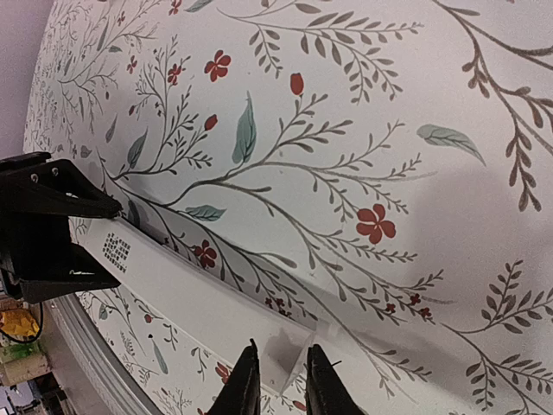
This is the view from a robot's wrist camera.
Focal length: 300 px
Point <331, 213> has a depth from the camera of 0.109 metres.
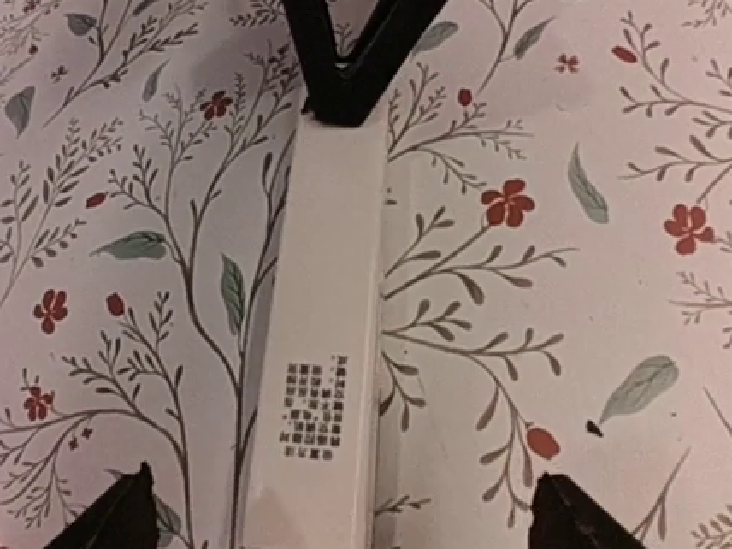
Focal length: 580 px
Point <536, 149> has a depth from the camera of 0.195 metres.
